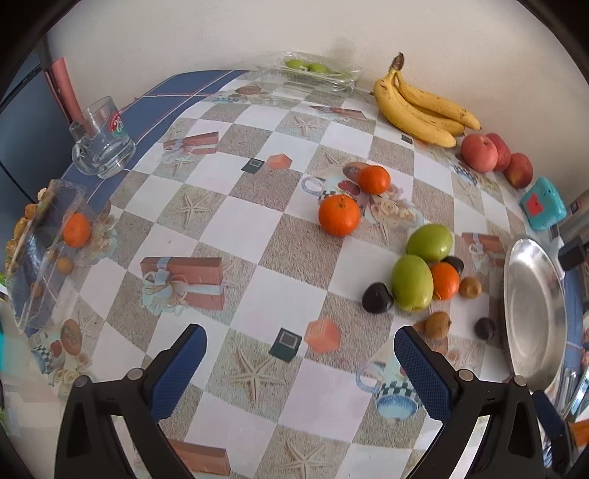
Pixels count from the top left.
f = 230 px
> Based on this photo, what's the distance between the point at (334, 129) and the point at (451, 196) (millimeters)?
193mm
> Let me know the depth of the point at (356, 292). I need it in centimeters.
19.9cm
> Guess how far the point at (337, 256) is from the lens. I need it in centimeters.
21.3cm
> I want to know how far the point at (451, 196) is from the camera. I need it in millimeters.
254mm
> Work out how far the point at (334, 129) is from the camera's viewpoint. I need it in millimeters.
289mm
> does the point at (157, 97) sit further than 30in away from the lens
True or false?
False
